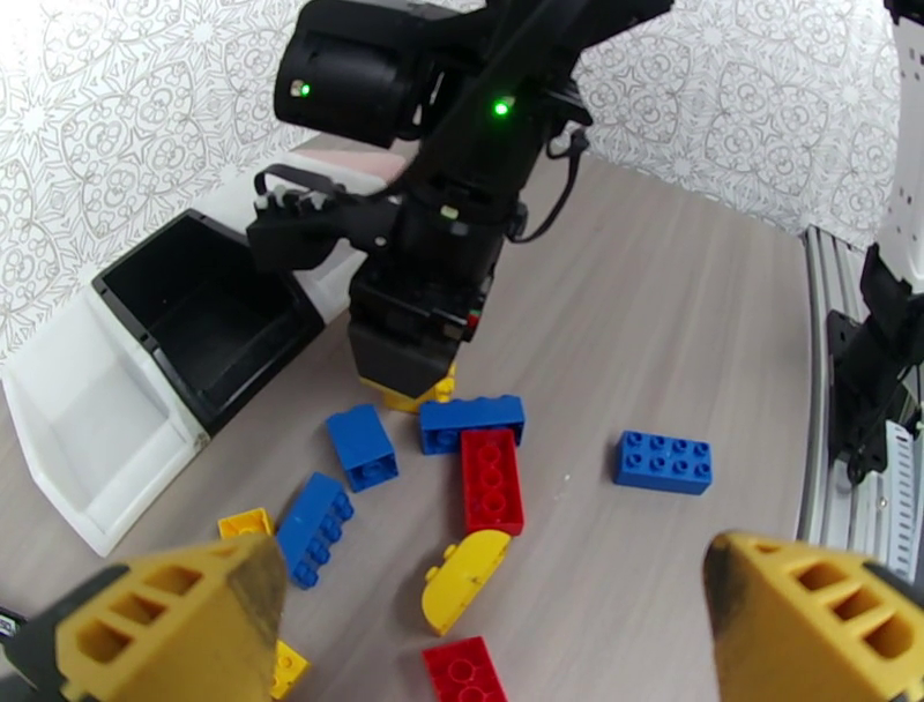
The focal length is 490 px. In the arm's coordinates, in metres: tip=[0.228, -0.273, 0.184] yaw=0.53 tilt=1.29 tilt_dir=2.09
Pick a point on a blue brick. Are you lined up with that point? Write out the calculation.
Blue brick: pixel (653, 462)
Going straight down, the gripper lands at: (475, 659)
Offset right in the image ≈ 0.109 m
Offset up in the image ≈ 0.116 m
Image right, in the arm's axes = (cos(yaw), sin(yaw)) = (cos(0.53), sin(0.53)) = (0.863, 0.506)
Image up, in the arm's axes = (-sin(yaw), cos(yaw)) = (-0.506, 0.863)
Move = offset right × image right + offset up × image up = 0.109 × (0.863, 0.506) + 0.116 × (-0.506, 0.863) = (0.035, 0.155) m
New position = tip + move = (0.228, -0.273) + (0.035, 0.155) = (0.263, -0.118) m
Length of the move = √(0.035² + 0.155²) = 0.159 m
Lined up (within 0.02 m)? 0.159 ≥ 0.02, so no
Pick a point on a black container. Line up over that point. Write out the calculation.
Black container: pixel (220, 325)
Going straight down, the gripper lands at: (475, 659)
Offset right in the image ≈ -0.222 m
Offset up in the image ≈ 0.241 m
Image right, in the arm's axes = (cos(yaw), sin(yaw)) = (cos(0.53), sin(0.53)) = (0.863, 0.506)
Image up, in the arm's axes = (-sin(yaw), cos(yaw)) = (-0.506, 0.863)
Move = offset right × image right + offset up × image up = -0.222 × (0.863, 0.506) + 0.241 × (-0.506, 0.863) = (-0.314, 0.096) m
New position = tip + move = (0.228, -0.273) + (-0.314, 0.096) = (-0.086, -0.177) m
Length of the move = √((-0.314)² + 0.096²) = 0.328 m
Lined up to begin with (within 0.02 m)? 0.328 ≥ 0.02, so no
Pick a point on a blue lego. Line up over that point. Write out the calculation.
Blue lego: pixel (364, 447)
Going straight down, the gripper lands at: (475, 659)
Offset right in the image ≈ -0.065 m
Offset up in the image ≈ 0.118 m
Image right, in the arm's axes = (cos(yaw), sin(yaw)) = (cos(0.53), sin(0.53)) = (0.863, 0.506)
Image up, in the arm's axes = (-sin(yaw), cos(yaw)) = (-0.506, 0.863)
Move = offset right × image right + offset up × image up = -0.065 × (0.863, 0.506) + 0.118 × (-0.506, 0.863) = (-0.116, 0.069) m
New position = tip + move = (0.228, -0.273) + (-0.116, 0.069) = (0.112, -0.204) m
Length of the move = √((-0.116)² + 0.069²) = 0.135 m
Lined up to begin with (within 0.02 m)? 0.135 ≥ 0.02, so no
